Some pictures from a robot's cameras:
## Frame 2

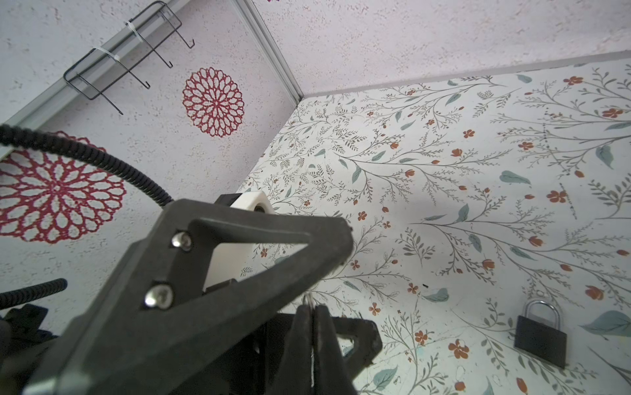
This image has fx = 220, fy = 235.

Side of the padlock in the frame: right.
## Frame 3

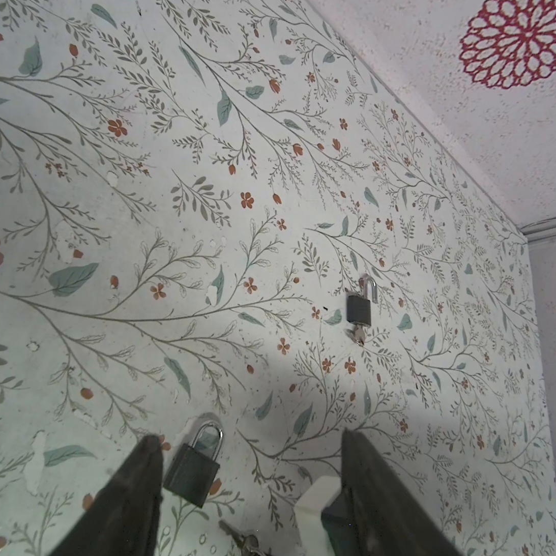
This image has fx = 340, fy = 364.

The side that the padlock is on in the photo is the left.
